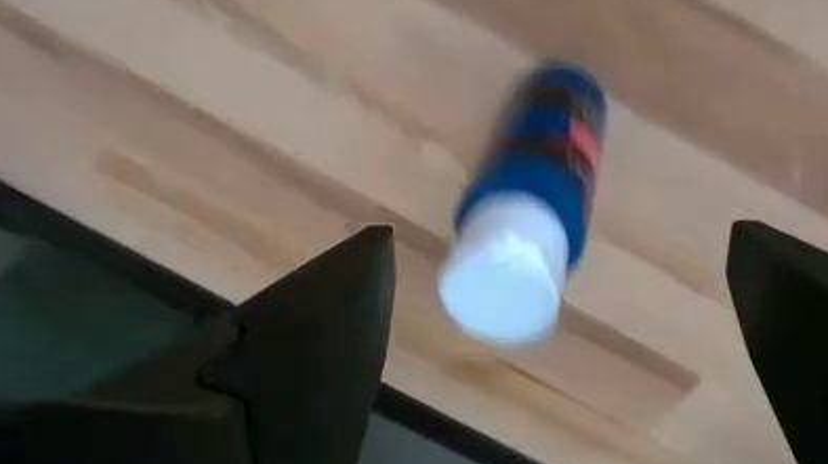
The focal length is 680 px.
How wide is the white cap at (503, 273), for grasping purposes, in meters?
Edge to edge, the white cap at (503, 273) spans 0.025 meters.
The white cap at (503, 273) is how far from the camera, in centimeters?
Looking through the camera, the white cap at (503, 273) is about 14.8 centimeters away.
